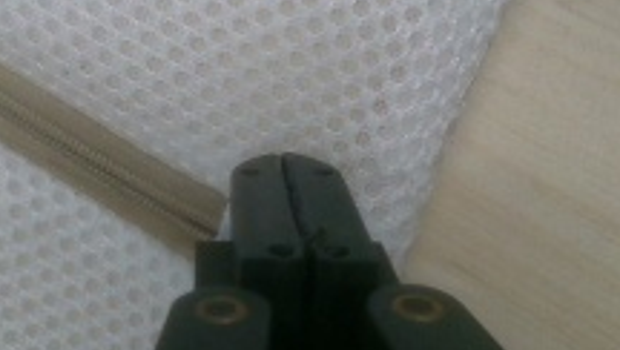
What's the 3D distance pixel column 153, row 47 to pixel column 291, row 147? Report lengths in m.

0.027 metres

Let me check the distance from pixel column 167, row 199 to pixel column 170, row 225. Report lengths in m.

0.004 metres

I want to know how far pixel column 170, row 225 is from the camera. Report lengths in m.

0.096 metres

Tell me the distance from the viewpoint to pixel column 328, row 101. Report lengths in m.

0.097 metres

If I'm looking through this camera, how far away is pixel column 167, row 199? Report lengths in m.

0.096 metres

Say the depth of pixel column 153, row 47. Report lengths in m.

0.095 metres

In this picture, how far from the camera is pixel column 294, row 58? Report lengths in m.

0.096 metres

